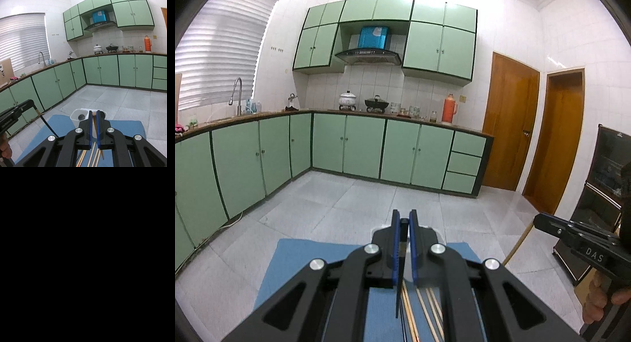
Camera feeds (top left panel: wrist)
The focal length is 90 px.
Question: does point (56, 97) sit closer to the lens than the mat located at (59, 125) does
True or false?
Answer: False

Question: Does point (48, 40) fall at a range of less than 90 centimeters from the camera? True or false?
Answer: False

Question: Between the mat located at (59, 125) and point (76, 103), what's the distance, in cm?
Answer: 118.5 centimeters

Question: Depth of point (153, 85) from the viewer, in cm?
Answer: Estimated at 136.6 centimeters.

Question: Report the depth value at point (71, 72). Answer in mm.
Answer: It's roughly 2009 millimeters from the lens.

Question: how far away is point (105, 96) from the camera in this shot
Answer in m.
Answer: It's roughly 1.701 meters from the lens.

